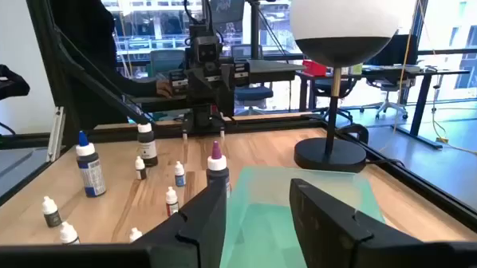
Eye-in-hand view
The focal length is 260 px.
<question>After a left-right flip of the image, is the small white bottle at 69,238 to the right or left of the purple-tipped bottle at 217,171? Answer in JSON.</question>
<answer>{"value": "right"}</answer>
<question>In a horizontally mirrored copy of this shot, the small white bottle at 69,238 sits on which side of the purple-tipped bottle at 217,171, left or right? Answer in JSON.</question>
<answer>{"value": "right"}</answer>
